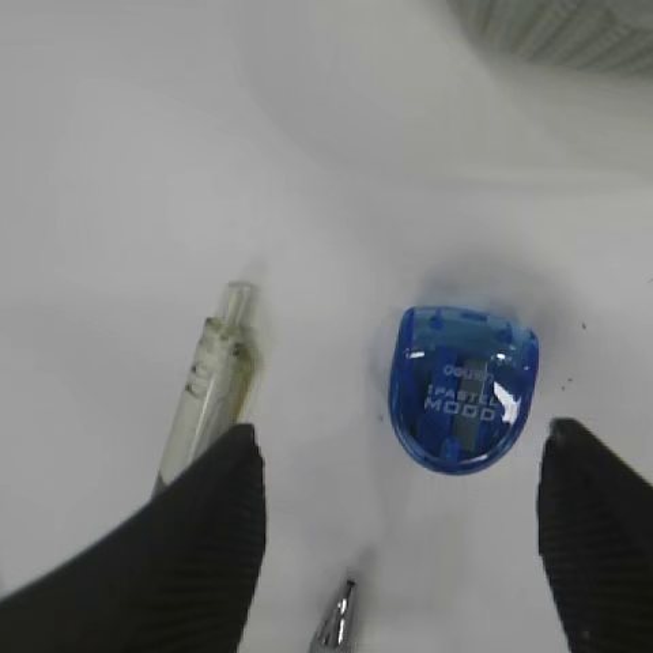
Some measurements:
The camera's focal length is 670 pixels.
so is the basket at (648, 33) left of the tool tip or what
nope
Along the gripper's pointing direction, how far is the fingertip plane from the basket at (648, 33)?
approximately 1.5 cm
